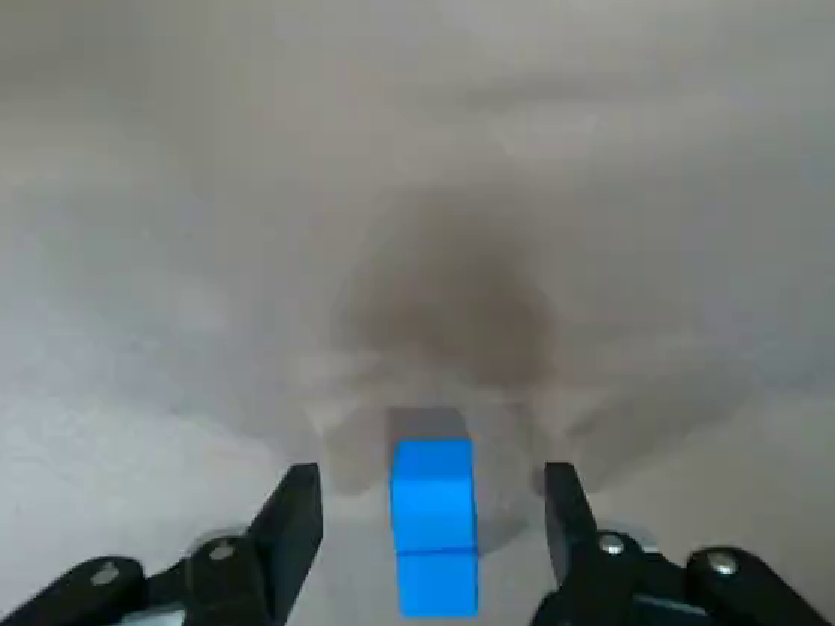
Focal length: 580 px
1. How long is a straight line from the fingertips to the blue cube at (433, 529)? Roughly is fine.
0.02 meters
